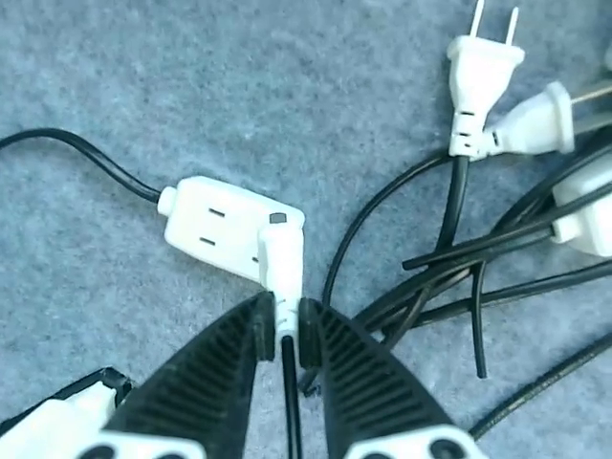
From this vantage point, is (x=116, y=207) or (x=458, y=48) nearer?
(x=458, y=48)

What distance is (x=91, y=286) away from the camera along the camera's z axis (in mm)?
200

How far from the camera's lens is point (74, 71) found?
0.182 metres

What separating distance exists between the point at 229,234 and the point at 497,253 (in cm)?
9.9

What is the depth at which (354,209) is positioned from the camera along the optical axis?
0.176 m

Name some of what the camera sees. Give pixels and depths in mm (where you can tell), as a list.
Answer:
- loose plug (483, 68): 148 mm
- white outlet block (229, 224): 167 mm
- white plug (283, 253)

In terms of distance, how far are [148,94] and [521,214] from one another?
0.153m

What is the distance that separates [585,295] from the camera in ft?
0.562

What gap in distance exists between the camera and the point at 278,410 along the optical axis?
7.89 inches

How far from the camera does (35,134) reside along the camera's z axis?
18.5 centimetres

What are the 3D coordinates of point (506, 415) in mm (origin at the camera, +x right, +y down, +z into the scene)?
(82, 79, 185)

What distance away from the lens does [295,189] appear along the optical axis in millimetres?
178

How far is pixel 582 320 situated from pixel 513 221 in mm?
56

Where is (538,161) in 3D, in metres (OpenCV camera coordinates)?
(0.084, -0.026, 0.163)

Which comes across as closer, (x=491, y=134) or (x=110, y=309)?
(x=491, y=134)

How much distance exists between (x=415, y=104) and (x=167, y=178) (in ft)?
0.349

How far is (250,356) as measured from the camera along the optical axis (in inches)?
4.18
